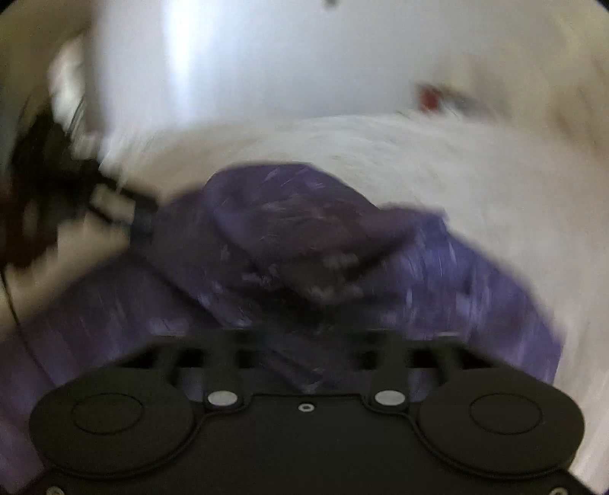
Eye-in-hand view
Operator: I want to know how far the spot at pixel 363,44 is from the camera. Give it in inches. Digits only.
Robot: 47.0
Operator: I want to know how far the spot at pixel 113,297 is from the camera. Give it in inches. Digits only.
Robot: 8.6
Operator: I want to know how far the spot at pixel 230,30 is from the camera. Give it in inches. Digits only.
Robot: 40.0
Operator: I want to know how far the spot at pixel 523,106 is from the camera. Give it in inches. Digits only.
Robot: 38.1
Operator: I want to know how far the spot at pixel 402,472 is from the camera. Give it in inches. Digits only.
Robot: 1.6
